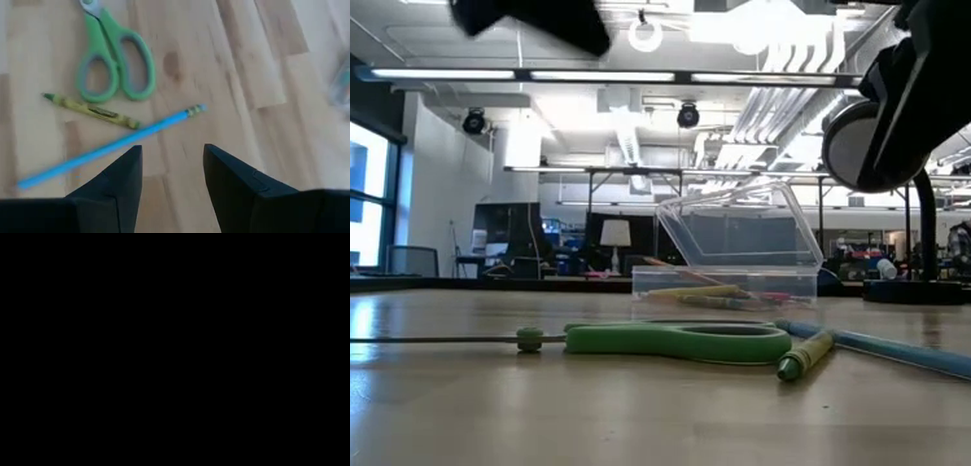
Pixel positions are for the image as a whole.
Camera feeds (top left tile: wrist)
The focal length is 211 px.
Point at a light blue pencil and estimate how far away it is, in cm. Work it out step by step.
Pixel: (110, 148)
Edges: (17, 187), (205, 106)
Span in the image = sqrt((205 - 17)^2 + (187 - 106)^2) = 205 px
Physical span: about 18.1 cm
Distance from the camera = focal length * physical span / span in the image = 211 * 18.1 / 205 = 18.6 cm
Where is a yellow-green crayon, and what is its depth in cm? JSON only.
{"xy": [91, 110], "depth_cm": 18.9}
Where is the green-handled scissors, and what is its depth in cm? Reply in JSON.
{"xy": [111, 54], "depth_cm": 20.4}
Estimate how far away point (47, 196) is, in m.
0.178
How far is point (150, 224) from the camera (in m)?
0.180
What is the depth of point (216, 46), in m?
0.219
